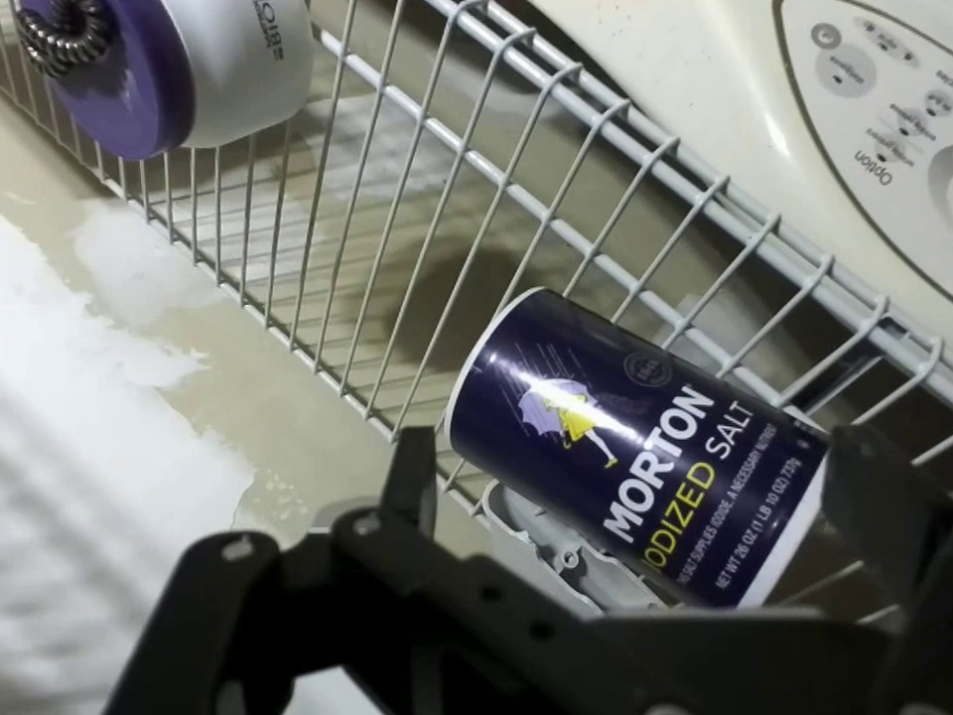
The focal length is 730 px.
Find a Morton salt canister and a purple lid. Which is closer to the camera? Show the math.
Morton salt canister: pixel (674, 468), depth ≈ 25.5 cm
Purple lid: pixel (127, 95), depth ≈ 31.2 cm
Depths: 25.5 < 31.2
Closer to the camera: Morton salt canister
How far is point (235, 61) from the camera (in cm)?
31.4
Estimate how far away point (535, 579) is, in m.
0.43
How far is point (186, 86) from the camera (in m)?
0.31
